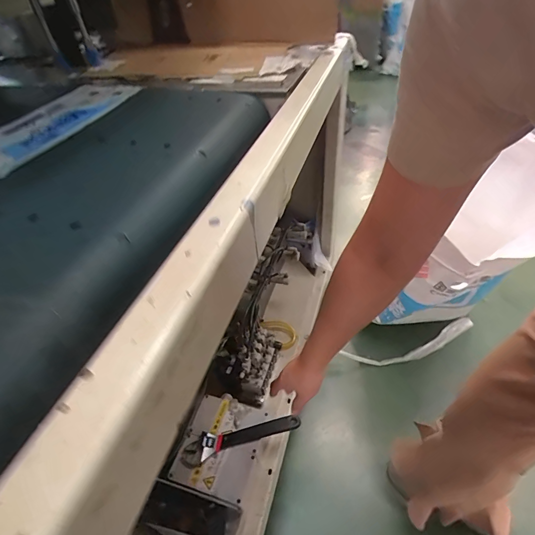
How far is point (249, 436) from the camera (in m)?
0.714
